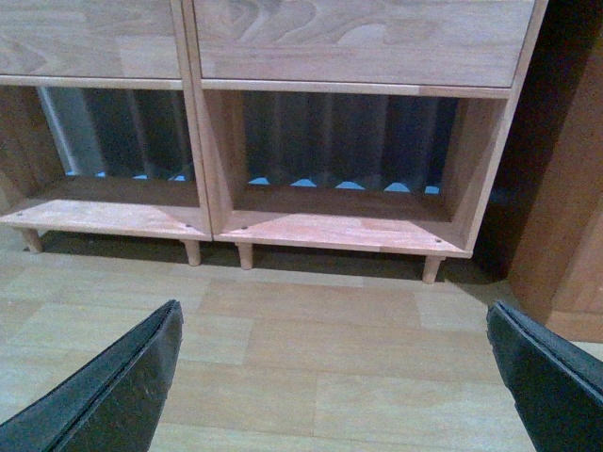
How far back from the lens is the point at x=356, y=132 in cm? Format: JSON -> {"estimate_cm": 107.1}
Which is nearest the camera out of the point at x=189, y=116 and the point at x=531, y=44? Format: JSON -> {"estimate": "point at x=531, y=44"}
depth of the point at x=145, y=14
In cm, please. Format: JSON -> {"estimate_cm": 65.4}
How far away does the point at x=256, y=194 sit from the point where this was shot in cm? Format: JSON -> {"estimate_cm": 110.7}
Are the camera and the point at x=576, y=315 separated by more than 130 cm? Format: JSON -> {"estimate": false}
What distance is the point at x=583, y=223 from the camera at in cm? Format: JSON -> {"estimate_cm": 66.7}
